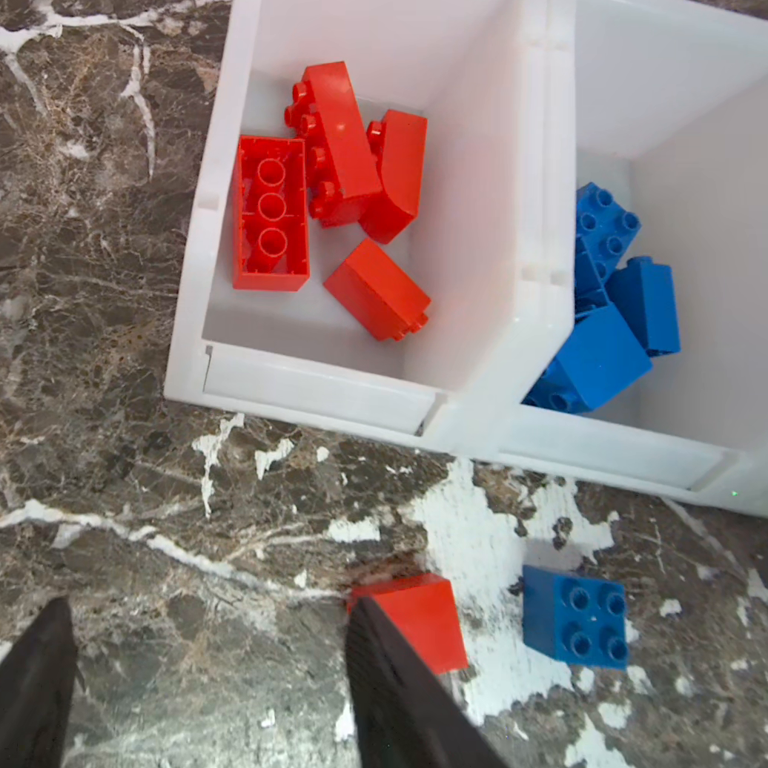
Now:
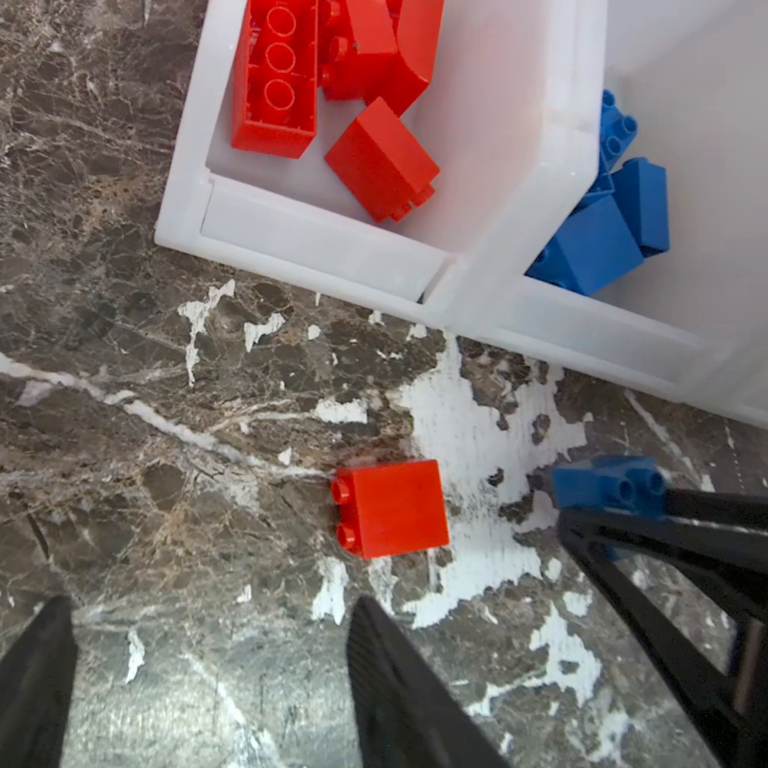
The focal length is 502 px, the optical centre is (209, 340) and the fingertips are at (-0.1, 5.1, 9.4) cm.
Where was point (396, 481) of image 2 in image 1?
[409, 604]
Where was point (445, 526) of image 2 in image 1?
[463, 643]
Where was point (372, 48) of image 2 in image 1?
[356, 191]
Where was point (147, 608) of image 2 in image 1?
[176, 735]
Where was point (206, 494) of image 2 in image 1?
[227, 621]
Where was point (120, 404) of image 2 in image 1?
[143, 540]
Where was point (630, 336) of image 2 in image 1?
[640, 451]
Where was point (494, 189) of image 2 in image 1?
[478, 335]
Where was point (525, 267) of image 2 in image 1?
[521, 397]
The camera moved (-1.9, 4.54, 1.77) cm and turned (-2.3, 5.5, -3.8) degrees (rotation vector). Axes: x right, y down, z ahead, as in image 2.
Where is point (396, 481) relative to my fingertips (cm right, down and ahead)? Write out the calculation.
In image 1: (409, 604)
Lens distortion: small, but non-square pixels can throw off triangulation
Estimated depth: about 19.9 cm
Right of the camera: about 7.4 cm
Down from the camera: about 5.2 cm
From the fingertips = (right, down, depth) - fingertips = (7.4, 5.2, 19.9) - (-0.1, 5.1, 9.4) = (7.5, 0.1, 10.5) cm
Between the fingers? no
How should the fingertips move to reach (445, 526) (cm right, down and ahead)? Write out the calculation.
In image 1: (463, 643)
Lens distortion: small, but non-square pixels can throw off triangulation
Estimated depth: about 20.0 cm
Right of the camera: about 9.5 cm
Down from the camera: about 7.0 cm
From the fingertips = (right, down, depth) - fingertips = (9.5, 7.0, 20.0) - (-0.1, 5.1, 9.4) = (9.6, 1.9, 10.6) cm
Between the fingers? no
